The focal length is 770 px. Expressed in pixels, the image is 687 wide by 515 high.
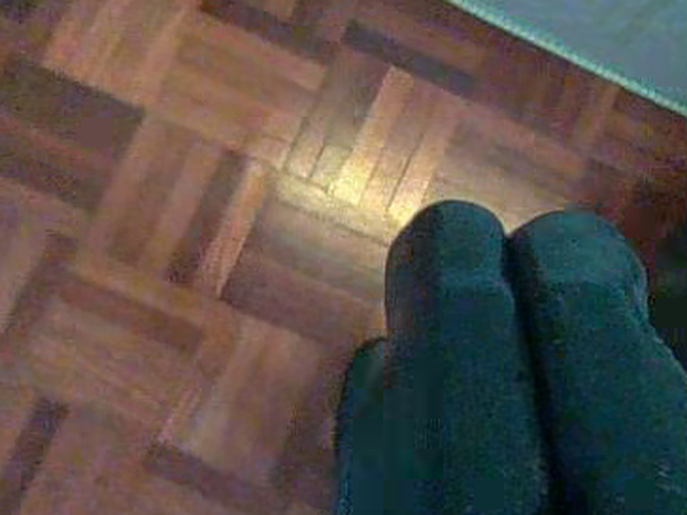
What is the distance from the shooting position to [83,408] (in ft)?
2.124

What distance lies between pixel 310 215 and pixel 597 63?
279 millimetres

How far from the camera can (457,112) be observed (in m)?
0.647

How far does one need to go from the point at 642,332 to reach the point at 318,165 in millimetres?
589

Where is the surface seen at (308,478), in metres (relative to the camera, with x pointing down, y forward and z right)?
(0.180, 0.643, -0.027)

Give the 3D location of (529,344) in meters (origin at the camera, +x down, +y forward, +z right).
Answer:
(0.008, 0.071, 0.018)

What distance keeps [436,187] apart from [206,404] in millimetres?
260

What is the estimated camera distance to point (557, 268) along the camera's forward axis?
76mm

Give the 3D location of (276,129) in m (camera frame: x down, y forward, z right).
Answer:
(-0.109, 0.650, -0.055)

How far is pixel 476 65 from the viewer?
647 millimetres

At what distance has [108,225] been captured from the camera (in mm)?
651

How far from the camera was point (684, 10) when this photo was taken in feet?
1.572

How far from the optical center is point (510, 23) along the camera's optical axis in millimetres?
628

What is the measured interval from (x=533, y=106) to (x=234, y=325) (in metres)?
0.315

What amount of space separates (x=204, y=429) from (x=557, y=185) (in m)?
0.358

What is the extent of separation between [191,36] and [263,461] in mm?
358

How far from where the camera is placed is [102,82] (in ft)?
2.145

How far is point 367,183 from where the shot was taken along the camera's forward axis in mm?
648
